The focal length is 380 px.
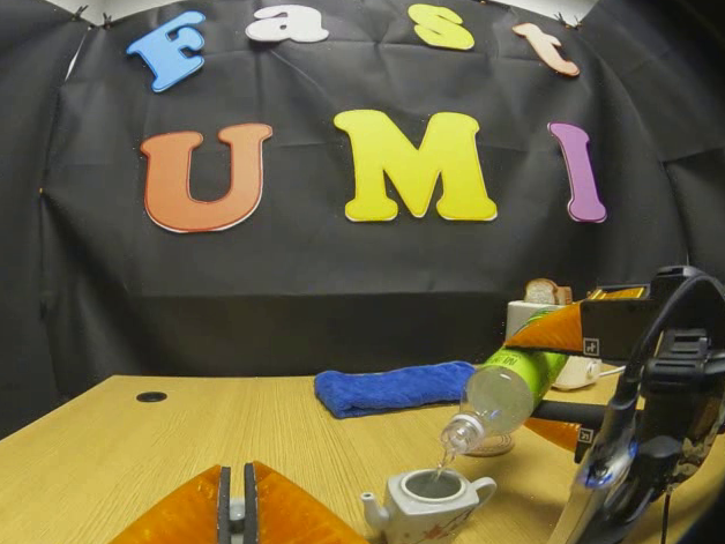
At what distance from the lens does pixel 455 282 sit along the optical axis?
765 mm

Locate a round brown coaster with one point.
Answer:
(488, 444)

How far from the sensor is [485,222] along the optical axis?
789mm

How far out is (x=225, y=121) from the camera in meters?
0.783

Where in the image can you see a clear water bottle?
(501, 390)

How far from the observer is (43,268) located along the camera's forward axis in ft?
1.995

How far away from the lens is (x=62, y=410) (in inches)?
15.09

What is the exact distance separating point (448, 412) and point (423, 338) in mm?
256

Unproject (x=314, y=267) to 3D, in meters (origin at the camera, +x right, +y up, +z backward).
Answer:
(-0.096, 0.010, -0.738)

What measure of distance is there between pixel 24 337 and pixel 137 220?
16.09 inches

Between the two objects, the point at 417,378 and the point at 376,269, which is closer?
the point at 417,378

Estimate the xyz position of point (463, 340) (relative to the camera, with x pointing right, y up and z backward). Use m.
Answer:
(0.225, -0.155, -0.768)

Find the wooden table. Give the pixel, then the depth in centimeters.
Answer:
[96, 469], 25.0 centimeters

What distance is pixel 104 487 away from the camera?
221mm

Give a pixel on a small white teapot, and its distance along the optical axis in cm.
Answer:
(425, 498), 19.0 cm

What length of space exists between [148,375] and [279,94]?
0.837 metres

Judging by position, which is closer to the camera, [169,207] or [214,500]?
[214,500]

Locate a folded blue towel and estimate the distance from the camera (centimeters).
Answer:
[390, 387], 57.0 centimeters

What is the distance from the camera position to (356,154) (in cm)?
78.8

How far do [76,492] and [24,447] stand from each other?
5.58 inches

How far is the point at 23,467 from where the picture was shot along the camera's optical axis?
20.4cm

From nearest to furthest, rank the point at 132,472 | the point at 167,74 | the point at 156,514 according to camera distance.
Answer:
1. the point at 156,514
2. the point at 132,472
3. the point at 167,74
